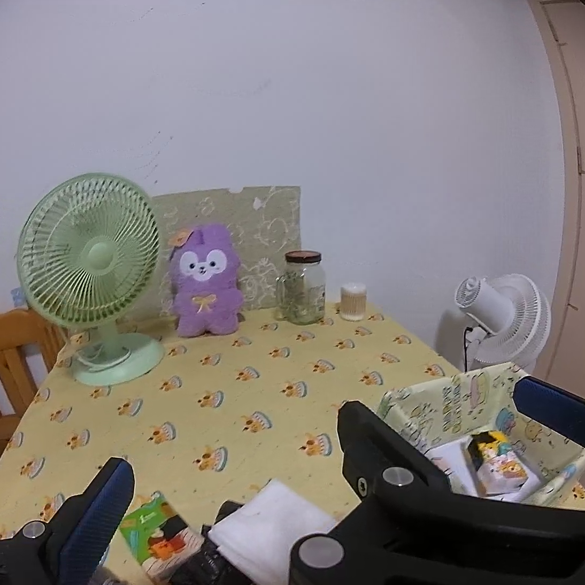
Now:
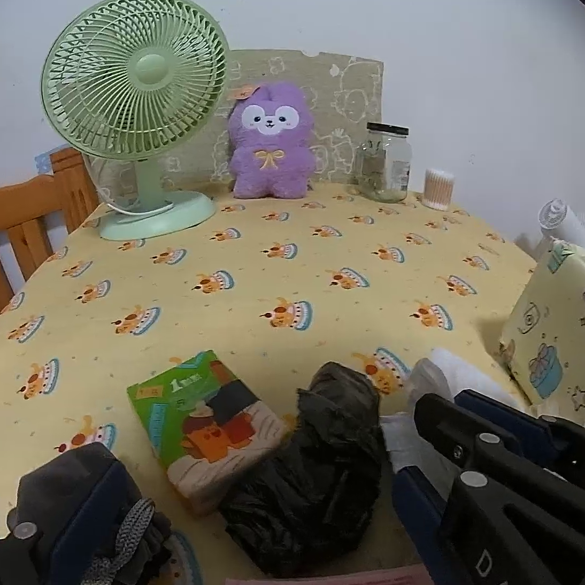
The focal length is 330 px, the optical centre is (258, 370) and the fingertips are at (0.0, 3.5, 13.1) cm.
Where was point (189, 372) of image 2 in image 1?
[149, 511]
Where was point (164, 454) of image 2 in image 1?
[139, 557]
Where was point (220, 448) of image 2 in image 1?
[168, 553]
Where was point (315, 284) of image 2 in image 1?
[232, 430]
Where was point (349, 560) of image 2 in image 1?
out of view
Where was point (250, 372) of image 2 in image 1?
[185, 504]
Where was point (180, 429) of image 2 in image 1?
[146, 544]
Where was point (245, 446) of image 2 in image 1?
[180, 551]
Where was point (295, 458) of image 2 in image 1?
[203, 557]
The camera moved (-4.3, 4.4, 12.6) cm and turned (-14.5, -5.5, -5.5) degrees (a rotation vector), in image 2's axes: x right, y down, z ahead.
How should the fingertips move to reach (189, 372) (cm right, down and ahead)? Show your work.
Same point in image 1: (149, 511)
Lens distortion: too large to triangulate
Depth ≈ 16.5 cm
Right of the camera = (x - centre x) × depth / focal length = (189 - 258) × 16.5 / 330 = -3.5 cm
Down from the camera = (y - centre y) × depth / focal length = (372 - 370) × 16.5 / 330 = 0.1 cm
From the fingertips = (right, down, depth) - fingertips = (-3.5, 0.1, 16.5) - (0.0, 3.5, 13.1) = (-3.5, -3.4, 3.4) cm
Between the fingers? no
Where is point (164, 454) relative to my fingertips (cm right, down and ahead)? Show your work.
Same point in image 1: (139, 557)
Lens distortion: too large to triangulate
Depth ≈ 13.0 cm
Right of the camera ≈ -3.9 cm
Down from the camera ≈ 3.5 cm
From the fingertips = (right, down, depth) - fingertips = (-3.9, 3.5, 13.0) - (0.0, 3.5, 13.1) = (-3.9, 0.0, -0.1) cm
Between the fingers? maybe
